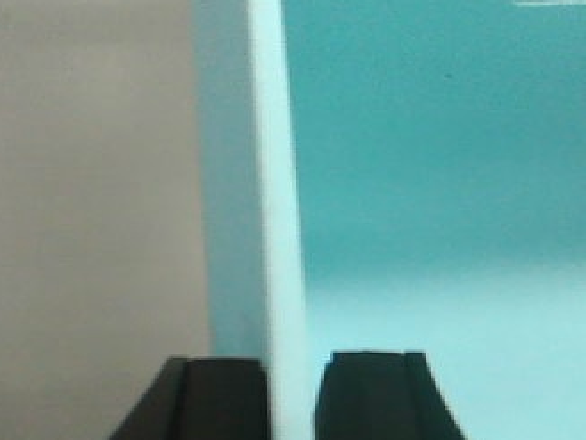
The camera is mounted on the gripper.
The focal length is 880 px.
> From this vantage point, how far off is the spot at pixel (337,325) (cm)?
22.1 cm
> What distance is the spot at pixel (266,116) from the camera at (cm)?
11.6 cm
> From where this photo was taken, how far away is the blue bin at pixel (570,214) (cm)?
22.7 cm
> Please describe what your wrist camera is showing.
It shows a close, blurry view of a turquoise surface with a pale raised edge beside a plain greyish-beige area, with two dark gripper fingers at the bottom.
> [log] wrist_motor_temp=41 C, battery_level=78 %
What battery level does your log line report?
The log line reports a battery level of 78 %.
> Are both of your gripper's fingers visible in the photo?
Yes, both of my gripper's fingers are visible.
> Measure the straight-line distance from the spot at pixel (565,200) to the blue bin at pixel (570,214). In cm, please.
0.4 cm
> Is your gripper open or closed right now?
My gripper is open, with a gap between its two fingers.
